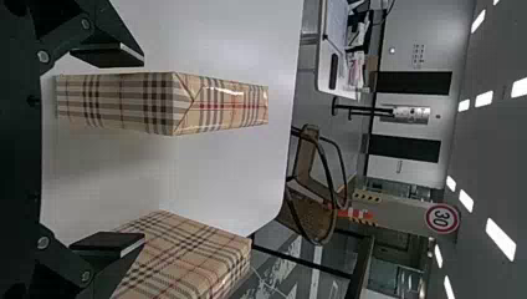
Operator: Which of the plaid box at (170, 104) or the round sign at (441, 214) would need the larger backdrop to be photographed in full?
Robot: The round sign.
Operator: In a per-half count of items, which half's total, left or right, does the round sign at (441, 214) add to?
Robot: Right.
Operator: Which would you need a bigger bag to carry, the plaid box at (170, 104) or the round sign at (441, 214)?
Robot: The round sign.
